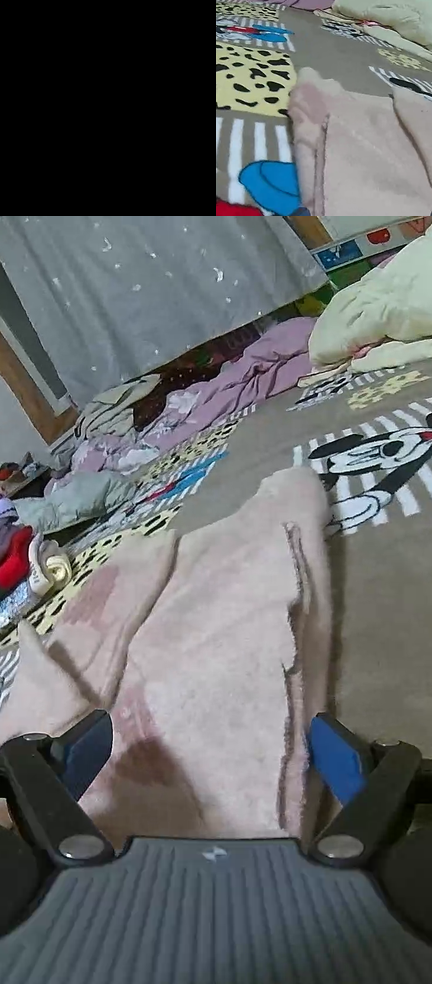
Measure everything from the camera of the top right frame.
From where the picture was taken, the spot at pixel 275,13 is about 37 in away.
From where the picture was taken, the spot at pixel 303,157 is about 9 in away.
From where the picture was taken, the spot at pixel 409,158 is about 11 in away.
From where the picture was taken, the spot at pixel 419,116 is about 14 in away.
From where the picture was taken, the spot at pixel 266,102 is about 13 in away.
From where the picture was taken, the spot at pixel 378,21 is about 40 in away.
